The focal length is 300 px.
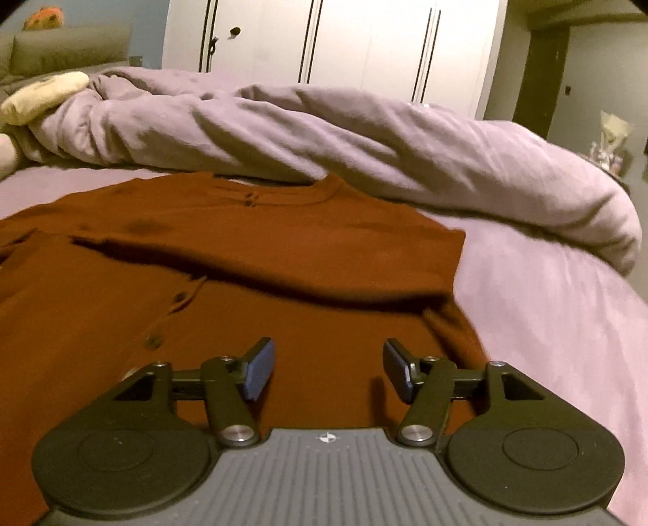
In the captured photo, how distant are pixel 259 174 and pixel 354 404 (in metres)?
0.366

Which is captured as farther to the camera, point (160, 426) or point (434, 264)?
point (434, 264)

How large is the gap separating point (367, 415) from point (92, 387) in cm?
16.0

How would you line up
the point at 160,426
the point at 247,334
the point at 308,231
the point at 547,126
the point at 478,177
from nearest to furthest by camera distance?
1. the point at 160,426
2. the point at 247,334
3. the point at 308,231
4. the point at 478,177
5. the point at 547,126

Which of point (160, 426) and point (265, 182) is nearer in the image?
point (160, 426)

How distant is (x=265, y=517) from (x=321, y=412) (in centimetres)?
11.2

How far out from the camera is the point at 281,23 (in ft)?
5.084

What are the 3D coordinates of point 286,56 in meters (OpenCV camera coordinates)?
(-0.291, -1.516, 1.707)

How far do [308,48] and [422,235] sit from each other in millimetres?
2033

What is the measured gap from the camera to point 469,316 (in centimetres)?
24.4

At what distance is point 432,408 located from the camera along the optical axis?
0.219ft

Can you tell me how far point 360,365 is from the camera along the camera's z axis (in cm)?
17.8

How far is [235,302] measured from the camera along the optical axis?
207 mm

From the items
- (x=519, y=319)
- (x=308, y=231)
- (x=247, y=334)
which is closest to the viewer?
(x=247, y=334)

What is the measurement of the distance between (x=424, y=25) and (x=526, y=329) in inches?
84.54

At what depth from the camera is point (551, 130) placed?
214.3 centimetres

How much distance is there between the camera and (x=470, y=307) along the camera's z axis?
0.837 ft

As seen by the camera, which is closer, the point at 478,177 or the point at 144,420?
the point at 144,420

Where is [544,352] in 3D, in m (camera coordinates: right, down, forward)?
(0.189, 0.069, 0.209)

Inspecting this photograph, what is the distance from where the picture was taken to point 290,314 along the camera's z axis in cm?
20.7

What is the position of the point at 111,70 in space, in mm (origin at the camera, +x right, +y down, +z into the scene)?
(-735, -687, 641)

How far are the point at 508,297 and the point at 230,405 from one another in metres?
0.293

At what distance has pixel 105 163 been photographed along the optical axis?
448mm
